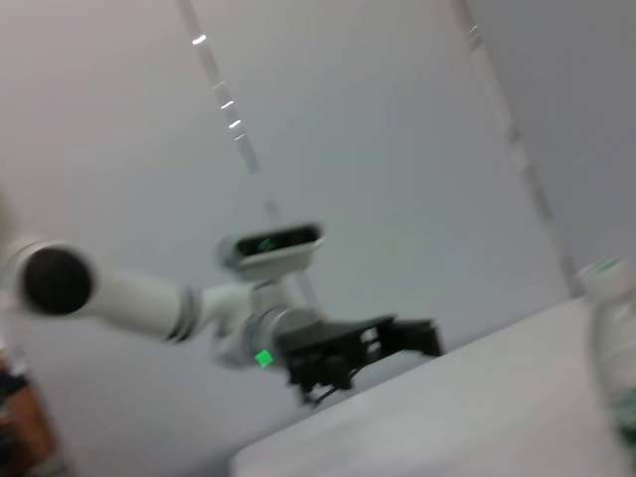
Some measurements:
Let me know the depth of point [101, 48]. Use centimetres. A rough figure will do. Its depth is about 83 centimetres.
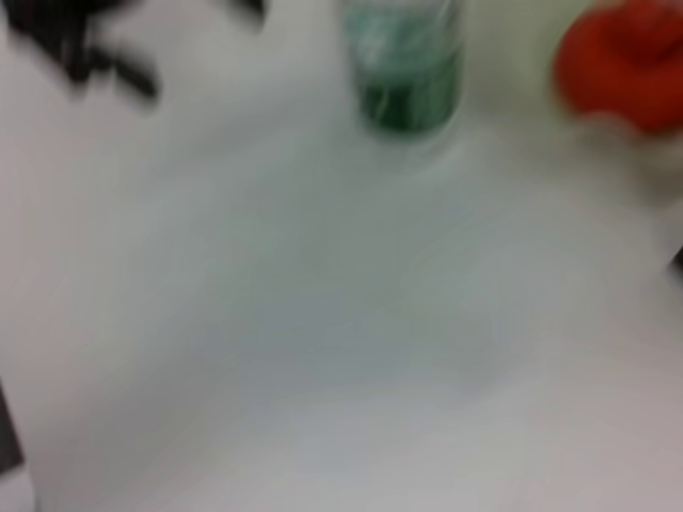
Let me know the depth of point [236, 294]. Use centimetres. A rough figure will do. Its depth is about 37 centimetres.
